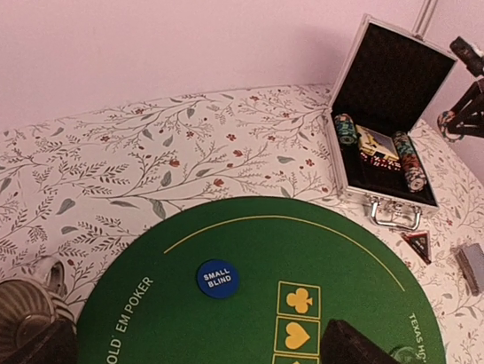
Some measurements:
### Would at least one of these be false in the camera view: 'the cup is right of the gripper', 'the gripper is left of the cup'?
yes

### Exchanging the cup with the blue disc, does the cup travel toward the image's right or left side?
right

